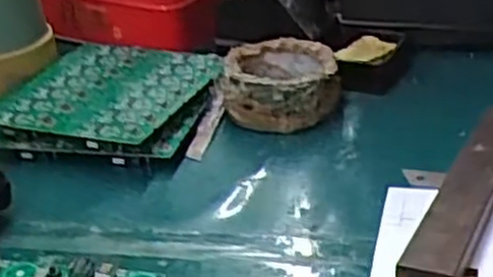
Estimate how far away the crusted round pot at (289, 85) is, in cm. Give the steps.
Opposite edges: (222, 85), (341, 85)
Real size ≈ 9.0 cm
Apparent size = 341 - 222 = 119 px
Focal length ≈ 770 px
Depth = focal length × real size / apparent size = 770 × 9.0 / 119 = 58.2 cm
